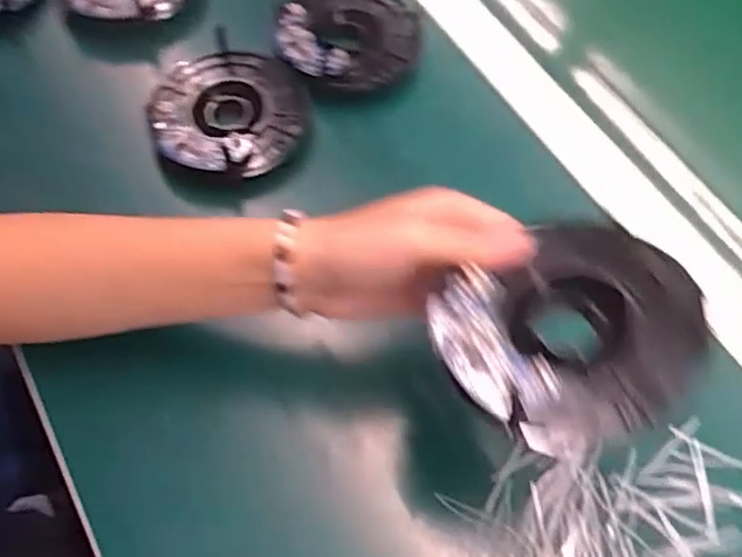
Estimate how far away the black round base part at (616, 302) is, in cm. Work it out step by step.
Opposite edges: (428, 334), (708, 334)
Physical span ~ 10.9 cm
Apparent span = 708 - 428 = 280 px
Focal length ~ 700 px
Depth = focal length * physical span / apparent span = 700 * 10.9 / 280 = 27.2 cm
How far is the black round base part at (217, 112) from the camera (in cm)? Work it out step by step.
Opposite edges: (163, 74), (292, 153)
Physical span ~ 9.8 cm
Apparent span = sqrt((292 - 163)**2 + (153 - 74)**2) = 151 px
Depth = focal length * physical span / apparent span = 700 * 9.8 / 151 = 45.4 cm
